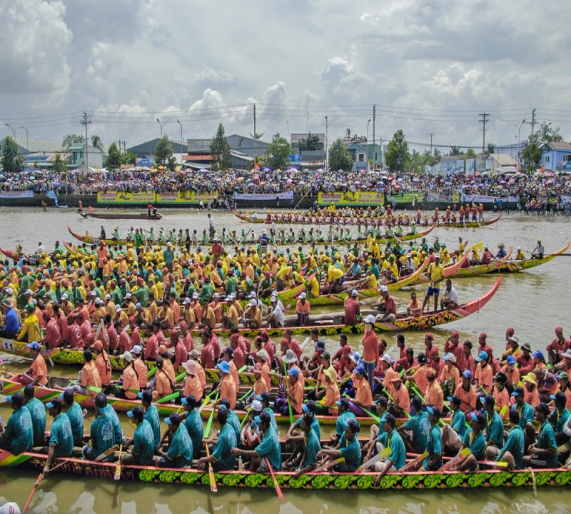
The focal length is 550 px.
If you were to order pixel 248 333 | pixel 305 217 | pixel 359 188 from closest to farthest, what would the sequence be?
pixel 248 333, pixel 305 217, pixel 359 188

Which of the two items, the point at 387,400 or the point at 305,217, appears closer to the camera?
the point at 387,400

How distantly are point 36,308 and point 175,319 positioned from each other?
10.0ft

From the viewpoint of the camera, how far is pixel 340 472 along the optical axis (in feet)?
24.1

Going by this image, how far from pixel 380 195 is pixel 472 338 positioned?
31.7 m

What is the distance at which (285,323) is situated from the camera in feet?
45.3

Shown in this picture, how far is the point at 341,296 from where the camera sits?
16625 millimetres

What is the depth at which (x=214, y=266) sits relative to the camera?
702 inches

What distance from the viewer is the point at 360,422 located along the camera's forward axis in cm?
906

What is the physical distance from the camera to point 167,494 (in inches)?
294

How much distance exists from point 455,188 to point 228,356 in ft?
138

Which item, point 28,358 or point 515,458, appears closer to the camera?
point 515,458

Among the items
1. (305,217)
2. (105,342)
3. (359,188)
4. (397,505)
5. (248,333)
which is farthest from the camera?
(359,188)

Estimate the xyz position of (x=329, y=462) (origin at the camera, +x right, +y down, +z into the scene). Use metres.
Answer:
(0.59, 2.74, 7.35)

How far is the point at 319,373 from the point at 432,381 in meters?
2.13

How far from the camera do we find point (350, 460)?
7.31m

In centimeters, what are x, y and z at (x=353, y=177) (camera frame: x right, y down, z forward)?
(699, -817, 5650)

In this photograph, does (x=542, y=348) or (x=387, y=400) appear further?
(x=542, y=348)

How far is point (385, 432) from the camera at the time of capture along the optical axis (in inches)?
296

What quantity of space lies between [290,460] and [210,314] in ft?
19.9

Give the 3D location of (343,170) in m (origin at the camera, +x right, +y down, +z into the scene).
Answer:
(7.86, -11.63, 74.44)

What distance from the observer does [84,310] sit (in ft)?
40.9

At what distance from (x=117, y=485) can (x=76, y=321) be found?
4827 mm
